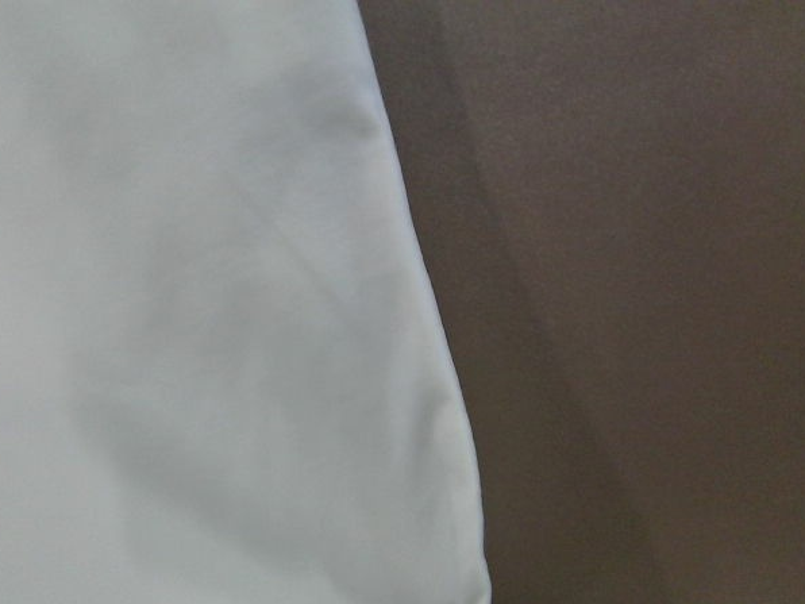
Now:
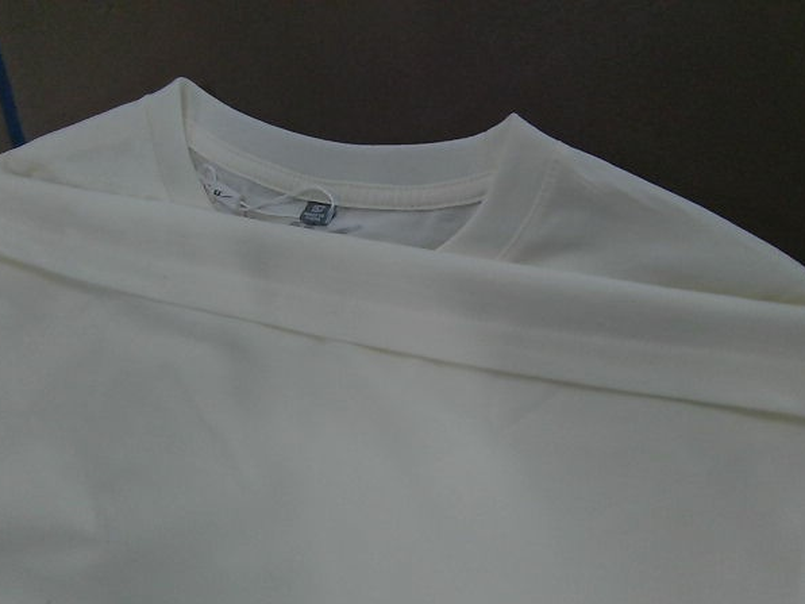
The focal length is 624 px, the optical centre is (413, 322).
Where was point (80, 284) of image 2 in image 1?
out of view
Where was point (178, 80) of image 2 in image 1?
out of view
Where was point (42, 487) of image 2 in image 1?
out of view
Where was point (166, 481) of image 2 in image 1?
out of view
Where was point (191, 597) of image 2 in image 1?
out of view
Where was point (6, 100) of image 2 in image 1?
out of view
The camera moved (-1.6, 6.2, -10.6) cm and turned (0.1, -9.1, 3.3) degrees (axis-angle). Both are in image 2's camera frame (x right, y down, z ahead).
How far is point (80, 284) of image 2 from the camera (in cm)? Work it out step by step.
In image 1: out of view, so can't triangulate
Depth ≈ 33.2 cm
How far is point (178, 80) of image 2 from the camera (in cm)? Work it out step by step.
In image 1: out of view, so can't triangulate
Depth ≈ 30.3 cm
